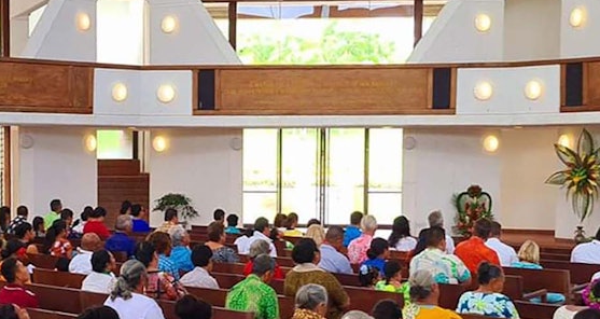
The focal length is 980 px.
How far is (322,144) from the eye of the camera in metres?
19.4

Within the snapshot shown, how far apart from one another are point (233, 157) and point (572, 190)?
5.84 m

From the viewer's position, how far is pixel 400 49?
19.9 metres

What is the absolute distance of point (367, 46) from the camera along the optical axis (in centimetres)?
1999

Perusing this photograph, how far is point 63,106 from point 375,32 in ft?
22.4

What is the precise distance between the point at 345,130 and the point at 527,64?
14.3ft

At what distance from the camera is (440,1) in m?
19.7

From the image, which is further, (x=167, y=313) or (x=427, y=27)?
(x=427, y=27)

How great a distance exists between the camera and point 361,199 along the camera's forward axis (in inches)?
758

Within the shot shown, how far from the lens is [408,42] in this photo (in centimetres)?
1984

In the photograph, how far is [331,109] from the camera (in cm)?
1675

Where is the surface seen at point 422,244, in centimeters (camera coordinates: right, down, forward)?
(114, 79, 919)

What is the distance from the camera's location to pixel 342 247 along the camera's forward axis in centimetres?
1044

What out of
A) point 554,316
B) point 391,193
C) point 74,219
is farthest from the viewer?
point 391,193

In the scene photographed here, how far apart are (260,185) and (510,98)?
17.9 ft

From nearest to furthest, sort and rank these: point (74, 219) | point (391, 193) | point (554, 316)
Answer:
1. point (554, 316)
2. point (74, 219)
3. point (391, 193)

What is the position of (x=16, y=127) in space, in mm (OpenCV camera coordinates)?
(-5044, -571, 17234)

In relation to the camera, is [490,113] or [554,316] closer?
[554,316]

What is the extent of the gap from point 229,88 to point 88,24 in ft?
8.92

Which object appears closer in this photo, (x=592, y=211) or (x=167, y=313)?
(x=167, y=313)

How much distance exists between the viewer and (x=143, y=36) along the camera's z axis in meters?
21.1

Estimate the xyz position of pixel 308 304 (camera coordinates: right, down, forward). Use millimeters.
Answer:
(51, 880, 5935)

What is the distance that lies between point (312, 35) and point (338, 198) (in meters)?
3.37
